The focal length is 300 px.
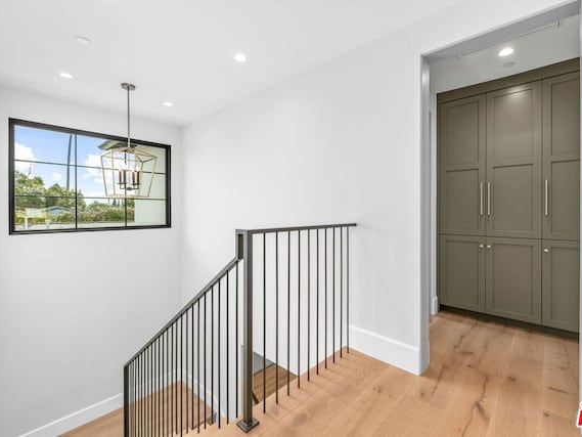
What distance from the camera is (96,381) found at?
3922mm

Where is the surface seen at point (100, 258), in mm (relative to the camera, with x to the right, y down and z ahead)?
(-2457, 518, 3935)

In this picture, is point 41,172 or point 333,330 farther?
point 41,172

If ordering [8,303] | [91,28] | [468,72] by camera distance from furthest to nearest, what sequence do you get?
[8,303] > [468,72] > [91,28]

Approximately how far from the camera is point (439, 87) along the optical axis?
302 cm

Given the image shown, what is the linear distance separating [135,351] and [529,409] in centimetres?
446

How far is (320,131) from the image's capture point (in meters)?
2.62

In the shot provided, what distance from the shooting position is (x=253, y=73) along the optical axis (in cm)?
285

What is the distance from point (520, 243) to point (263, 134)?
272 centimetres

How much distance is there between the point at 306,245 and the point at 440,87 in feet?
6.98

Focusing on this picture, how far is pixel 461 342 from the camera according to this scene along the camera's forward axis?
2.46m

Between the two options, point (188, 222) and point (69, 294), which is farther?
point (188, 222)

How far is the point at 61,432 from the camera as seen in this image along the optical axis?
3.66m

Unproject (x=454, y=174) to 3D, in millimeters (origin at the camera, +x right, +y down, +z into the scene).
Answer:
(1734, -464, 3113)

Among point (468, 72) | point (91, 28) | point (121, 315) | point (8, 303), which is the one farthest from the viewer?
point (121, 315)

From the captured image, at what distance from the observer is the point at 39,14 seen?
81.0 inches

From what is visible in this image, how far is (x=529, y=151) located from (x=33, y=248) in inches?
206

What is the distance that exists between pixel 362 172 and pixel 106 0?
80.1 inches

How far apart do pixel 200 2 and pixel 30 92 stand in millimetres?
2720

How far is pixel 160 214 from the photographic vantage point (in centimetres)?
457

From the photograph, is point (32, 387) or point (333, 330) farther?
point (32, 387)

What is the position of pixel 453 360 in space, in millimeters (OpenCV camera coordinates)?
(1190, 1039, 2150)

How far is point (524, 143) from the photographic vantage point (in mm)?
2665
